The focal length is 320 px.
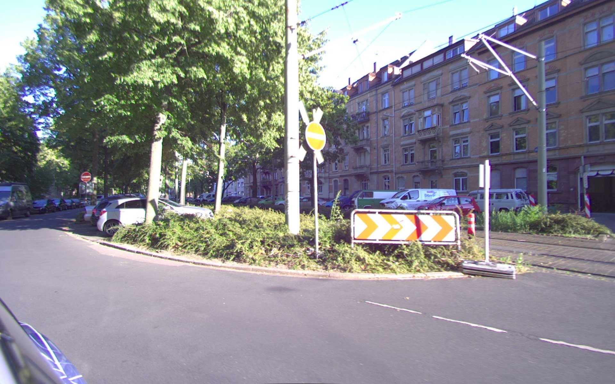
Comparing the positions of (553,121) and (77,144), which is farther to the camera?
(77,144)

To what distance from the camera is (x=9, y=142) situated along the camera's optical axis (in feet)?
93.9

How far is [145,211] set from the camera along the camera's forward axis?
1227 centimetres

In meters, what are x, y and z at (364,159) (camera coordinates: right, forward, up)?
(9.18, 47.06, 4.51)

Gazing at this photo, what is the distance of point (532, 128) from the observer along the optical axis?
27510 millimetres

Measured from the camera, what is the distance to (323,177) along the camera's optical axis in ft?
185

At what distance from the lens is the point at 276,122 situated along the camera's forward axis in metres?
11.4

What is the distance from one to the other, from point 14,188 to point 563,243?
108 ft

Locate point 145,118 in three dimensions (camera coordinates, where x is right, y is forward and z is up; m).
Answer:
(-5.13, 10.40, 2.30)

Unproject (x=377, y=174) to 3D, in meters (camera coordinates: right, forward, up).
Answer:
(10.42, 44.62, 2.26)

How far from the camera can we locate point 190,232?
28.6ft

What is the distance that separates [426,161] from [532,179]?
1128cm

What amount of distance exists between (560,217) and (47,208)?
40.7 m

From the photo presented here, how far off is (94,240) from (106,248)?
7.79 feet

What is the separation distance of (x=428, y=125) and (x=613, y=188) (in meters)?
16.8

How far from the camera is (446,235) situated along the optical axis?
6.52 meters

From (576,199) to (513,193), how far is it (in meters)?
6.35

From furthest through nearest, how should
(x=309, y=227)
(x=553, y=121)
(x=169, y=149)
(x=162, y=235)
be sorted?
(x=553, y=121)
(x=169, y=149)
(x=162, y=235)
(x=309, y=227)

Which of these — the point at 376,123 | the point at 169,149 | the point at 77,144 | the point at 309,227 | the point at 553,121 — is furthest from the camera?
the point at 376,123

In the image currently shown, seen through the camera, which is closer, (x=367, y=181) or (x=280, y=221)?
(x=280, y=221)

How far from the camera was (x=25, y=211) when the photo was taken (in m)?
26.1

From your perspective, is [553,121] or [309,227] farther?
[553,121]

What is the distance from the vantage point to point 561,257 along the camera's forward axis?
676 cm
